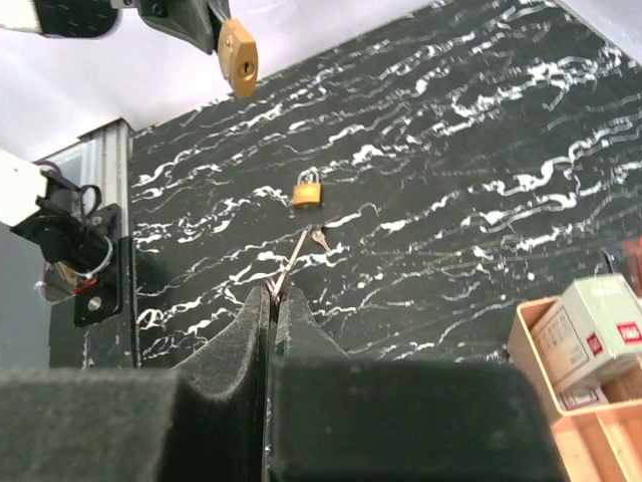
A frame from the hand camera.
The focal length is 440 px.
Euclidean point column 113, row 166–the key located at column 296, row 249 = 402 millimeters
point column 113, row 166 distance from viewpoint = 730 millimeters
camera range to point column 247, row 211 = 595 millimeters
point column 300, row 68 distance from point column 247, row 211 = 293 millimeters
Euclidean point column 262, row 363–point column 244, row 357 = 6 millimeters
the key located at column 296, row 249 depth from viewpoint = 539 millimeters
